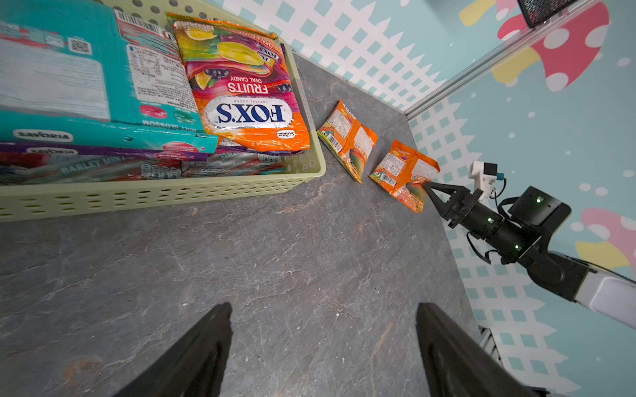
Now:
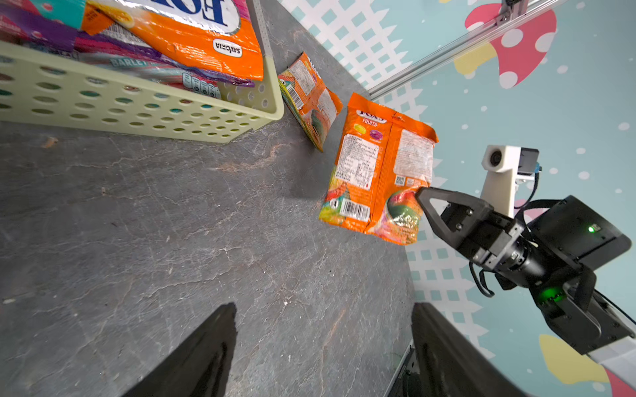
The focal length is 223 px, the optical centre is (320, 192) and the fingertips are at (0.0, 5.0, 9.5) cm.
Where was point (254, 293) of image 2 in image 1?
[313, 305]
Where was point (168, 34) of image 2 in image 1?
[252, 137]
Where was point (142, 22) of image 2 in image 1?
[239, 135]
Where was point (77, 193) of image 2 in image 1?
[208, 240]
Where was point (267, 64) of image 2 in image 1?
[312, 136]
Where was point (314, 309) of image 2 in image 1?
[362, 321]
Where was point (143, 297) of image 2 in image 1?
[244, 305]
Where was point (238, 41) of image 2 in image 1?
[292, 127]
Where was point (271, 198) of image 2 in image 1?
[321, 229]
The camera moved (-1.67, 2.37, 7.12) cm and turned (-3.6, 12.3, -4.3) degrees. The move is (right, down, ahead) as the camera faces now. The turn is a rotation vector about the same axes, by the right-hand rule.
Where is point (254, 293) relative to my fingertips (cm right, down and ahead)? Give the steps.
Same point in image 1: (313, 305)
Lens distortion: small
Corrected for the turn = (313, 305) rotated by (3.6, -12.3, 4.3) degrees = (257, 289)
Shift in y = 289 − 293 = -4 px, too small to triangulate
Estimated depth ≈ 24.1 cm
Right of the camera ≈ -7.2 cm
Down from the camera ≈ 10.2 cm
From the fingertips = (right, down, depth) − fingertips = (-7.2, 10.2, 24.1) − (0.0, 5.0, 9.5) = (-7.2, 5.2, 14.6) cm
Between the fingers? no
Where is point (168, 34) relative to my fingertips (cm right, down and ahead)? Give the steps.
Same point in image 1: (252, 137)
Lens distortion: small
Corrected for the turn = (252, 137) rotated by (3.6, -12.3, 4.3) degrees = (199, 108)
Shift in y = 108 − 34 = 74 px
Pixels from centre = 108 − 192 = -84 px
Depth = (focal length × move down − pixels from centre × move ahead) / shift = (223 × 2.37 − (-84) × 7.12) / 74 = (528.51 − (-598.08)) / 74 = 1126.59 / 74 = 15.2 cm
Right of the camera ≈ -10.4 cm
Down from the camera ≈ -10.1 cm
From the fingertips = (right, down, depth) − fingertips = (-10.4, -10.1, 15.2) − (0.0, 5.0, 9.5) = (-10.4, -15.1, 5.7) cm
Between the fingers? no
